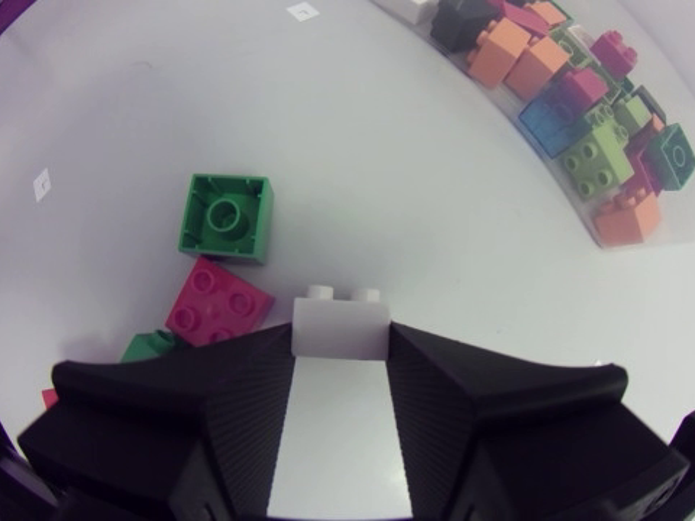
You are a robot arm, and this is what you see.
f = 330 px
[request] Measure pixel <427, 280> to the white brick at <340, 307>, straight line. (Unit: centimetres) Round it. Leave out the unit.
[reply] 5
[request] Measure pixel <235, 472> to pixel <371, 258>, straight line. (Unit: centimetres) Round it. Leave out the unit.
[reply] 11
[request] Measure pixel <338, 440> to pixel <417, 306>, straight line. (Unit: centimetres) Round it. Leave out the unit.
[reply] 7
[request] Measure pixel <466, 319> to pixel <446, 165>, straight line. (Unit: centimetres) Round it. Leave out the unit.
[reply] 7
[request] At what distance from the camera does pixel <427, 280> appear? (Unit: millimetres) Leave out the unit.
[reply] 141
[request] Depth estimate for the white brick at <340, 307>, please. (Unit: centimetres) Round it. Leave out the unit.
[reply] 10
